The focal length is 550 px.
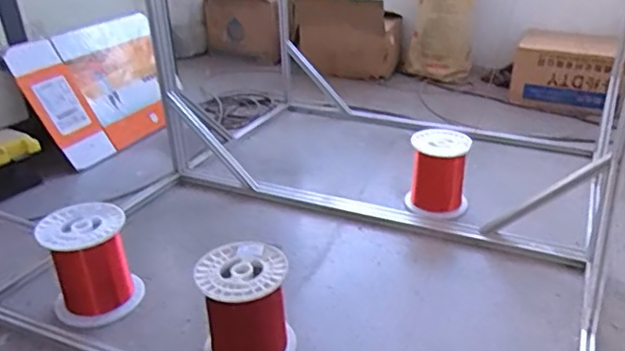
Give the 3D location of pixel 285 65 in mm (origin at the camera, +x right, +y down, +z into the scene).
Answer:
(-123, -508, 2606)

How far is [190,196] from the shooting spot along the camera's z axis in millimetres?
1894

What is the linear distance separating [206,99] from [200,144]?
2.168 feet

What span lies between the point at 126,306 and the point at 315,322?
47.5 cm

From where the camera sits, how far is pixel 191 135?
2051 mm

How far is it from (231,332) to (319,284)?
0.389 metres

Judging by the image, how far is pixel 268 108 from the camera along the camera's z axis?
256.4 cm

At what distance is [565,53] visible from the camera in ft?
7.992

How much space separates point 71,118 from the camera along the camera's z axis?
6.912 ft

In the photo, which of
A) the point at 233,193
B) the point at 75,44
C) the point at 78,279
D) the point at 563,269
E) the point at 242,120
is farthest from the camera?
the point at 242,120

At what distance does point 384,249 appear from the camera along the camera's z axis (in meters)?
1.642

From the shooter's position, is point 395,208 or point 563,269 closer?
point 563,269

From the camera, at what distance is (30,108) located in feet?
6.944

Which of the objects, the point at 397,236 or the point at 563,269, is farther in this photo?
the point at 397,236

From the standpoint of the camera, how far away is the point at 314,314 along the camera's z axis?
139.6 cm

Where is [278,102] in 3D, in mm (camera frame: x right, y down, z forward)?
(-159, -345, 2663)

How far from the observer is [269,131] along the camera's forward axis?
7.623 ft

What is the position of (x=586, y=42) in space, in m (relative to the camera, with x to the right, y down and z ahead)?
(1.206, -0.585, 2.364)

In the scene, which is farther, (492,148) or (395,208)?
(492,148)

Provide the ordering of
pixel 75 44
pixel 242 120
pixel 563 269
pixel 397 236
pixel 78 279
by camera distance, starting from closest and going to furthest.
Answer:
1. pixel 78 279
2. pixel 563 269
3. pixel 397 236
4. pixel 75 44
5. pixel 242 120

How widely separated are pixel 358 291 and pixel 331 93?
137.5 cm

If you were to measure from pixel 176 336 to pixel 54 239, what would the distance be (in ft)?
1.183

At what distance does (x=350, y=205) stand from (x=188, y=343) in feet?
2.421
